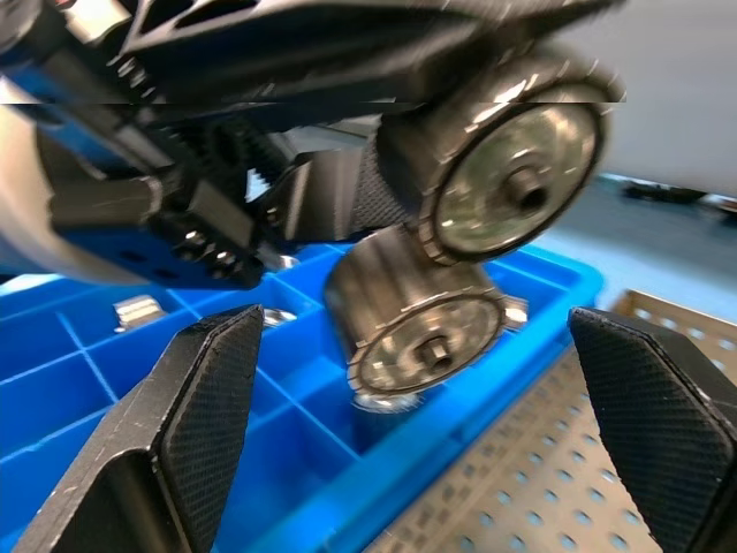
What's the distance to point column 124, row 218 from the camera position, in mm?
about 82 millimeters
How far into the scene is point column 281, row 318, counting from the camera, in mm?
about 264 millimeters
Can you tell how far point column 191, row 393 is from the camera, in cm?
about 6.7 centimeters
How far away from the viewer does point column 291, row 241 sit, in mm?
about 117 millimeters
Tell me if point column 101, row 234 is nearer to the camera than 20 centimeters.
yep
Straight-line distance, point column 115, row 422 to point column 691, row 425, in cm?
about 8.1 centimeters
